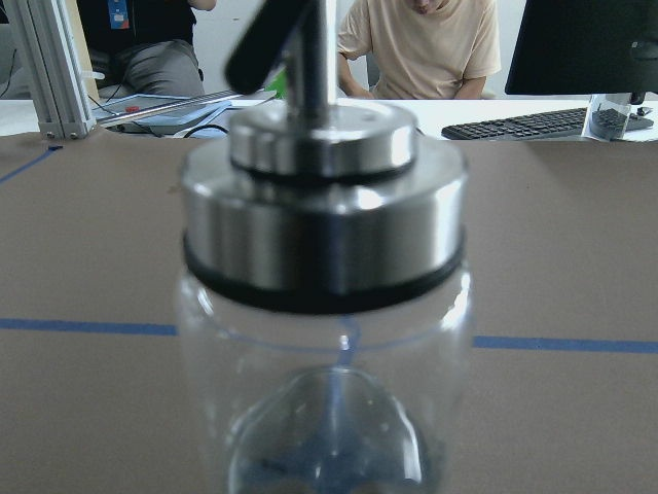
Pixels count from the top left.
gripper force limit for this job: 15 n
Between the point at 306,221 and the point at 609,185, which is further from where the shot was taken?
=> the point at 609,185
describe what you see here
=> a clear container with a shiny metal lid stands close to the camera on a brown surface marked with blue lines, with two people, a keyboard and a monitor in the background.
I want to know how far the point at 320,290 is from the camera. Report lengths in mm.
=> about 207 mm
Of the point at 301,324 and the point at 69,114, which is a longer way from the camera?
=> the point at 69,114
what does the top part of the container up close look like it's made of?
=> it looks like metal, probably stainless steel.
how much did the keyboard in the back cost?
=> i can't tell its price from a photo.
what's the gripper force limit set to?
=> it's set to 15 n.
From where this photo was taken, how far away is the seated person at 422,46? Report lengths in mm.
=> about 1580 mm
